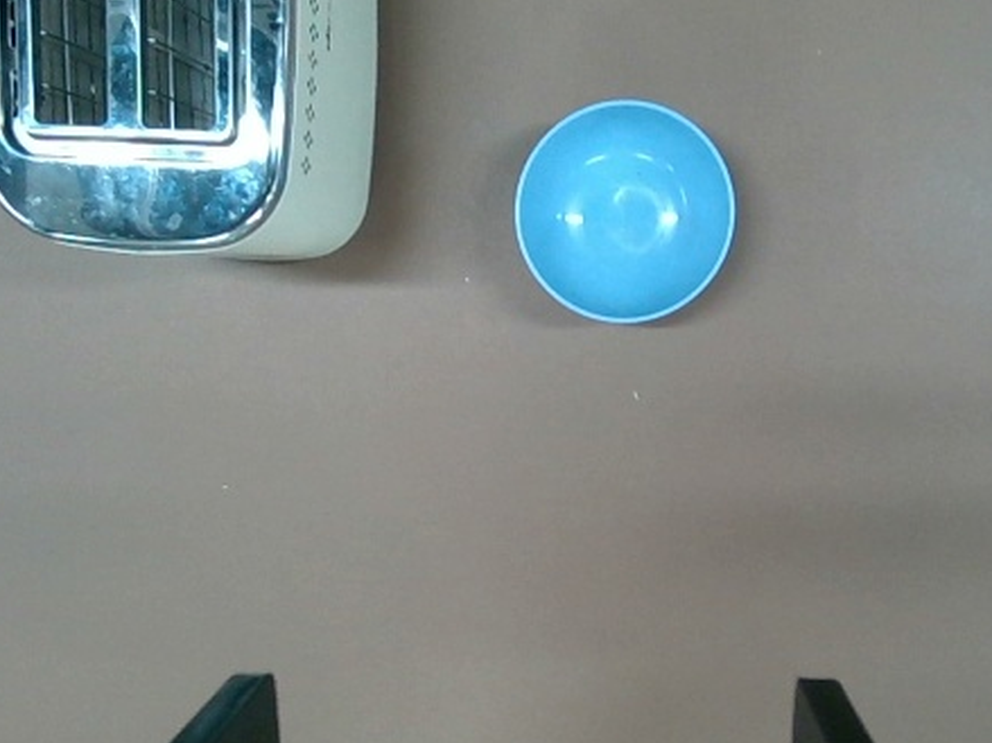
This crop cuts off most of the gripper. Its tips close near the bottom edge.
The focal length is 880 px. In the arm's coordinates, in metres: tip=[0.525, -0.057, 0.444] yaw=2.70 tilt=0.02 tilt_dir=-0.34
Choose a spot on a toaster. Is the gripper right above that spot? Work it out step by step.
Toaster: at (172, 1)
Spot straight below the gripper: (588, 432)
Gap right in the picture ≈ -0.201 m
Gap up in the picture ≈ 0.240 m
Picture right, in the arm's axes = (cos(yaw), sin(yaw)) = (cos(2.70), sin(2.70)) = (-0.904, 0.427)
Picture up, in the arm's axes = (-sin(yaw), cos(yaw)) = (-0.427, -0.904)
Move = gap right * picture right + gap up * picture up = -0.201 * (-0.904, 0.427) + 0.240 * (-0.427, -0.904) = (0.079, -0.303) m
New position = tip + move = (0.525, -0.057) + (0.079, -0.303) = (0.604, -0.360) m
Length of the move = sqrt(0.079^2 + (-0.303)^2) = 0.313 m
Lined up (within 0.02 m)? 0.313 >= 0.02, so no
